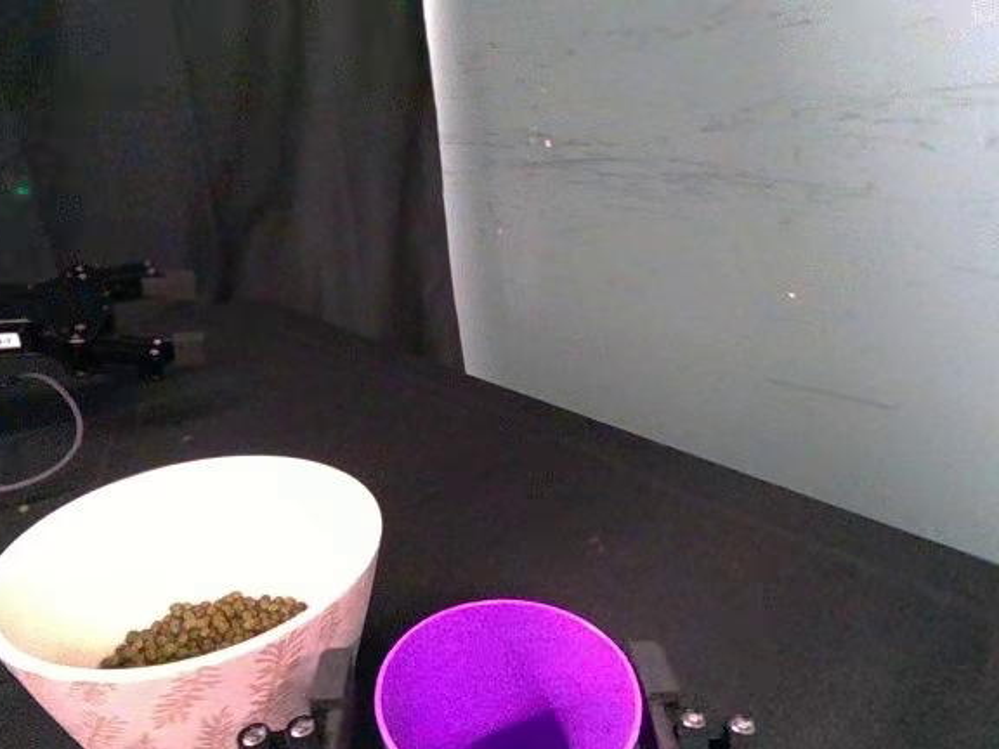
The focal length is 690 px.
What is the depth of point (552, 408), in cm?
52.0
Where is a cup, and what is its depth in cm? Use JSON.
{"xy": [203, 529], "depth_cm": 29.6}
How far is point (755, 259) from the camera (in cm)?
67.5
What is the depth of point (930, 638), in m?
0.289
